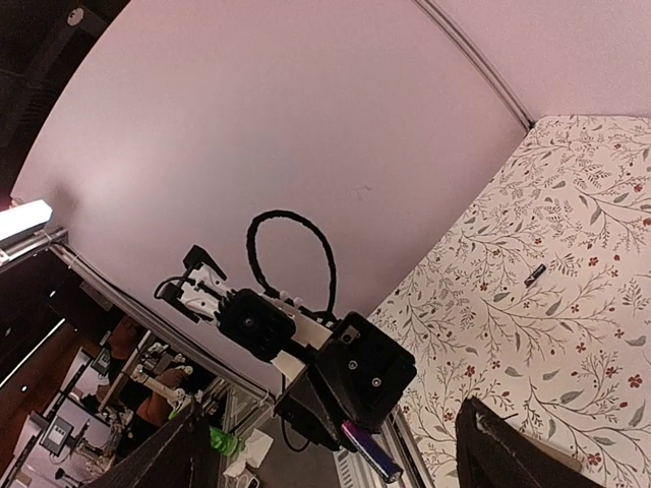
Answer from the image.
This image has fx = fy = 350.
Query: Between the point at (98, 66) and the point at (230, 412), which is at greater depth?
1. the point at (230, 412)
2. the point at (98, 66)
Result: 1.
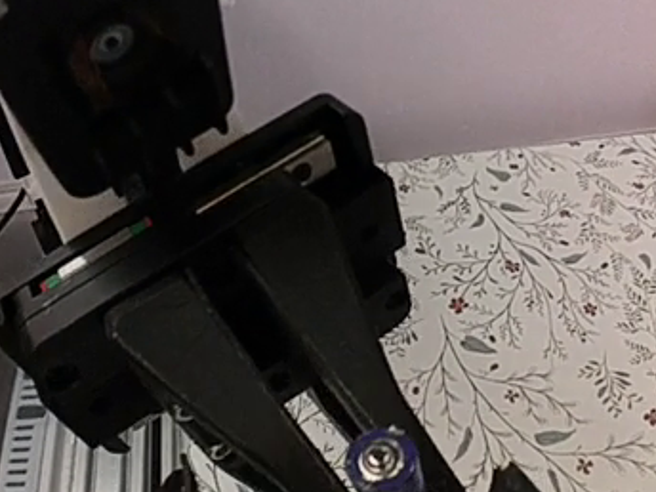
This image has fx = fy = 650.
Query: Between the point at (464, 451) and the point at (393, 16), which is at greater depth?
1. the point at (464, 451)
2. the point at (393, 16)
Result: 2.
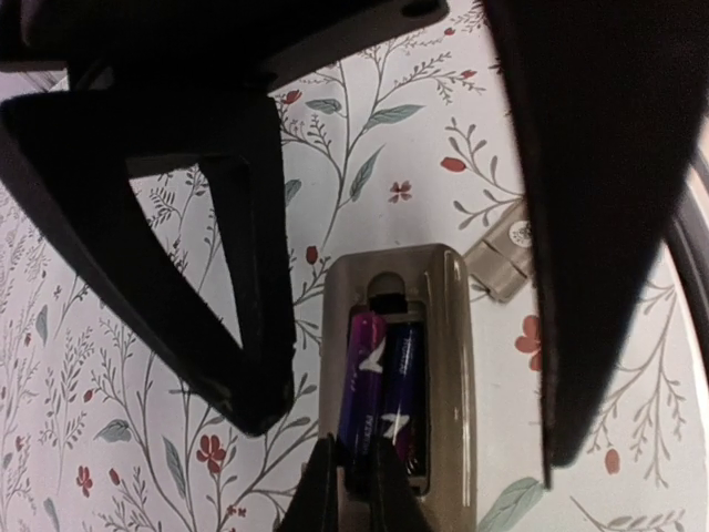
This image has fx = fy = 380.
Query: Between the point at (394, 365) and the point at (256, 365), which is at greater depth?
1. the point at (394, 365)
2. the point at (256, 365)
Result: 1.
